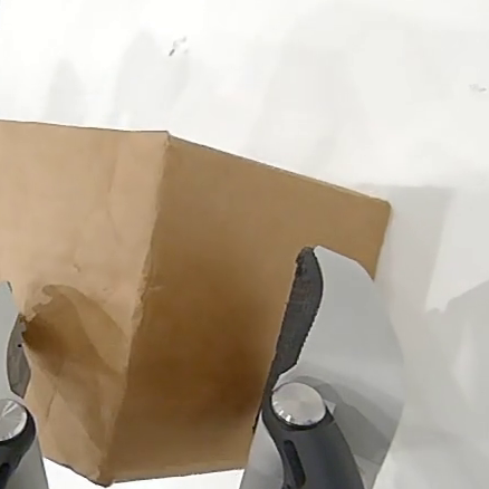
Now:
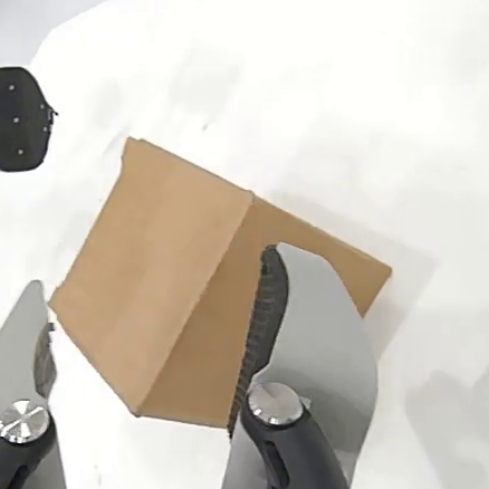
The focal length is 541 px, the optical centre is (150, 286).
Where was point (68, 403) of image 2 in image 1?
hidden
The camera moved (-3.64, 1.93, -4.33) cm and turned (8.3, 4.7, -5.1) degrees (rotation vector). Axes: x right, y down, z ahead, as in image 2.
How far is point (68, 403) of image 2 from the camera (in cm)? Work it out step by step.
Same point in image 1: hidden, so can't triangulate
Depth ≈ 38.0 cm
